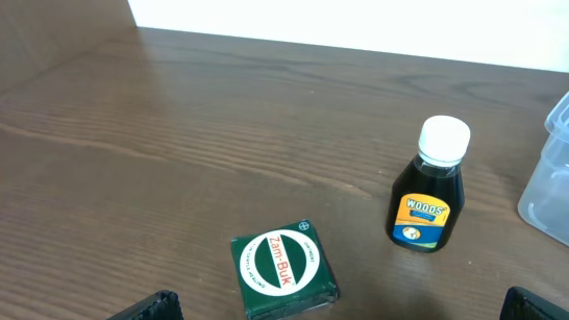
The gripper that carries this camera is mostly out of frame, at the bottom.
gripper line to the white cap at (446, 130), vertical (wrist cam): 1.1 cm up
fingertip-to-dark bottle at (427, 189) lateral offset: 6.6 cm right
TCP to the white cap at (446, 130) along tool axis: 13.9 cm
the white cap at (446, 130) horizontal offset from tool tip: 7.2 cm right
